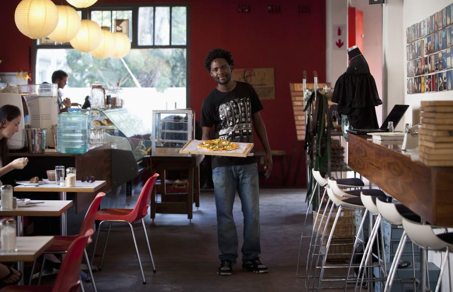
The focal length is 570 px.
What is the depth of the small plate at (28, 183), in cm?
466.4
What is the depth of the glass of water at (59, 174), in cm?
468.4
